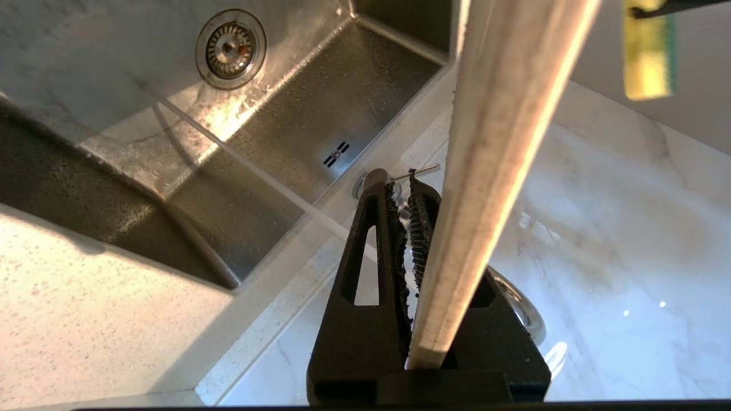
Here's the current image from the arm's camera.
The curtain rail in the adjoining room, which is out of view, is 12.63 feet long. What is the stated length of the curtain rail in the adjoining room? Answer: The curtain rail is stated to be 12.63 feet long.
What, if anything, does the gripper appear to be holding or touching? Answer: A long, pale, bar-like object
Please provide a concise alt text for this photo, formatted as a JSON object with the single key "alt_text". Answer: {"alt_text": "View from a gripper with black jaws beside a metal sink, with a long pale bar in the foreground and a marbled white surface to the right."}
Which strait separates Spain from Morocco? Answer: The Strait of Gibraltar
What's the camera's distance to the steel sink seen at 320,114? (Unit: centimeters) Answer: 62.2
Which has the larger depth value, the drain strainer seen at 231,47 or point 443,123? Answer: point 443,123
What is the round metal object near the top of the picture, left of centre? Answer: It is a sink drain fitted with a strainer.
